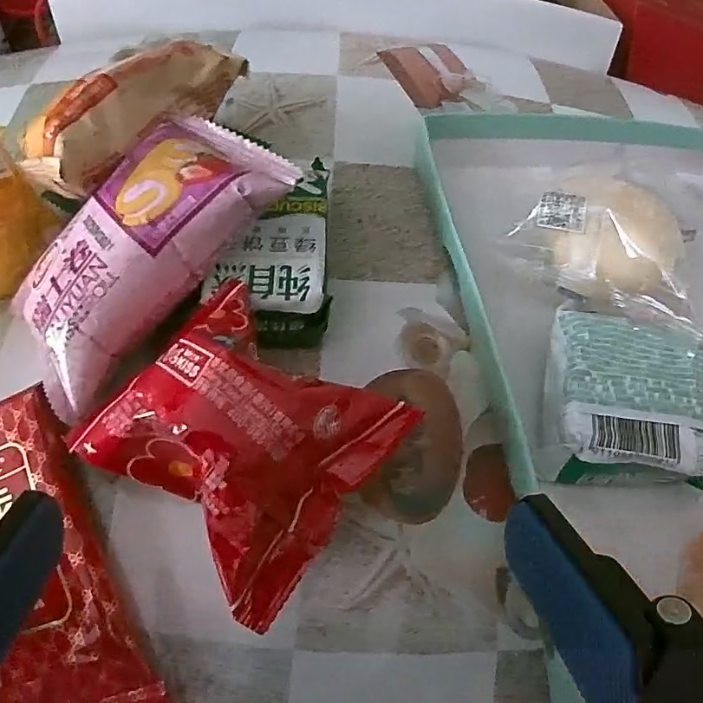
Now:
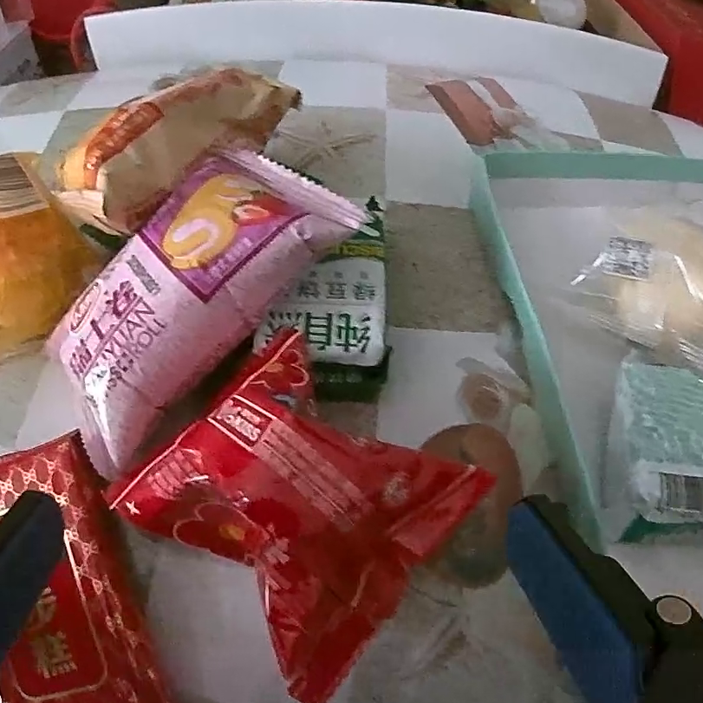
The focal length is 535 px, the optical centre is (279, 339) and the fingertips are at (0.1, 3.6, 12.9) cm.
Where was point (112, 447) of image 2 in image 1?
[71, 394]
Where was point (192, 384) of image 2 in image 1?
[143, 333]
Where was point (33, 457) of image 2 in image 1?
[0, 408]
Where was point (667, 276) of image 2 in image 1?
[598, 228]
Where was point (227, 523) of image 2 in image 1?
[176, 460]
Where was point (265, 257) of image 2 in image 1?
[208, 213]
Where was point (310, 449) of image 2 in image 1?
[243, 382]
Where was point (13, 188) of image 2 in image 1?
out of view
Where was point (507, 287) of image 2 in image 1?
[445, 240]
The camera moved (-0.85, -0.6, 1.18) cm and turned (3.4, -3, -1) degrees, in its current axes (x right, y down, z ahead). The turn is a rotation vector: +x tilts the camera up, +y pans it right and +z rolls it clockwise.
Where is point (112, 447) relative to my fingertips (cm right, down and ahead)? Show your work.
Match in image 1: (71, 394)
Lens distortion: too large to triangulate
Depth by eye: about 14.9 cm
Right of the camera: about -4.9 cm
Down from the camera: about 3.2 cm
Offset = (right, down, depth) - fingertips = (-4.9, 3.2, 14.9) - (0.1, 3.6, 12.9) = (-5.0, -0.4, 2.0) cm
Would the fingertips close on that exact spot? no
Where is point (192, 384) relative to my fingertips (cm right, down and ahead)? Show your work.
Match in image 1: (143, 333)
Lens distortion: small
Corrected for the turn = (143, 333) rotated by (-3.4, 3, 1) degrees = (172, 363)
Disparity in y = 363 - 384 = -21 px
Pixels from centre = 363 - 339 = 24 px
Depth = (focal length * move down - pixels from centre * move ahead) / disparity = (535 * (-0.6) - 24 * 1.18) / (-21) = (-321 - 28.32) / (-21) = -349.32 / (-21) = 16.6 cm
Right of the camera = (x - centre x) * depth / focal length = (192 - 279) * 16.6 / 535 = -2.7 cm
Down from the camera = (y - centre y) * depth / focal length = (384 - 339) * 16.6 / 535 = 1.4 cm
Offset = (right, down, depth) - fingertips = (-2.7, 1.4, 16.6) - (0.1, 3.6, 12.9) = (-2.8, -2.2, 3.7) cm
Would the fingertips close on that exact spot? no
